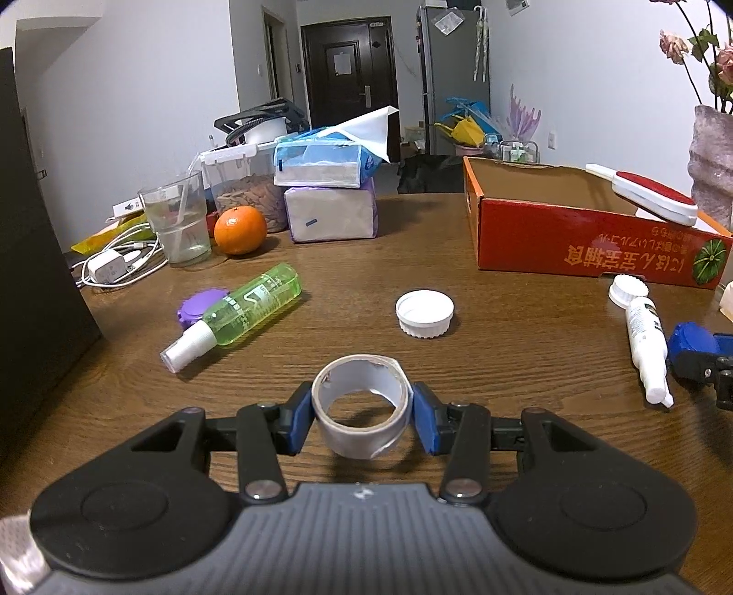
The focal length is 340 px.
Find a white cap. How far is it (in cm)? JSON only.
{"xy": [425, 314], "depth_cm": 23.6}
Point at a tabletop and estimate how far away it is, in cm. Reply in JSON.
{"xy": [504, 330], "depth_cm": 23.6}
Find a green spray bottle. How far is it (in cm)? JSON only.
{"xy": [238, 314], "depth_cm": 24.1}
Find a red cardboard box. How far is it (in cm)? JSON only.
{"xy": [591, 247], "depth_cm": 26.7}
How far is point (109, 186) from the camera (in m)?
2.40
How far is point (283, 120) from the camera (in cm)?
39.9
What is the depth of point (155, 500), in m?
0.05
